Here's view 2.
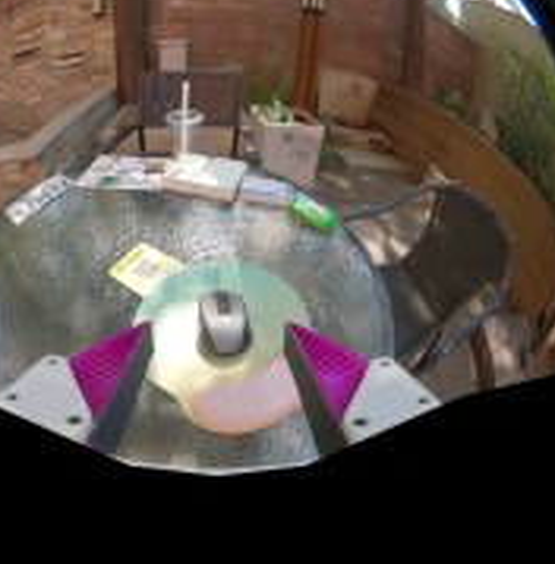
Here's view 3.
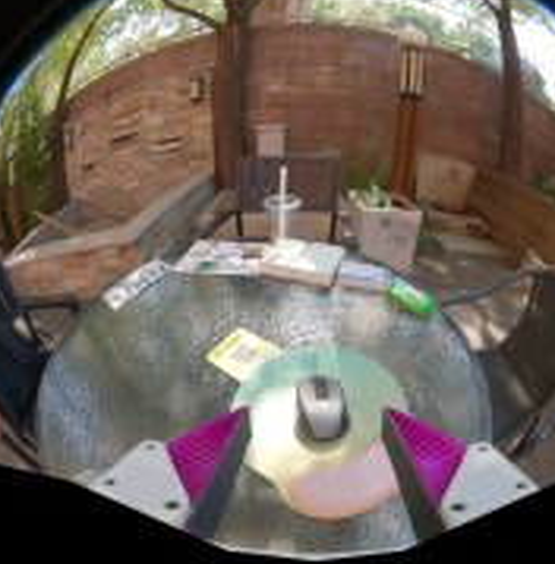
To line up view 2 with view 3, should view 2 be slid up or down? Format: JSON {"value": "down"}
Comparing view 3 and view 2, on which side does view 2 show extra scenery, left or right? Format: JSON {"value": "right"}
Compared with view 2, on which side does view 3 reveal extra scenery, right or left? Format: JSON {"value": "left"}
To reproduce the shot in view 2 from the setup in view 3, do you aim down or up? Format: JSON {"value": "down"}
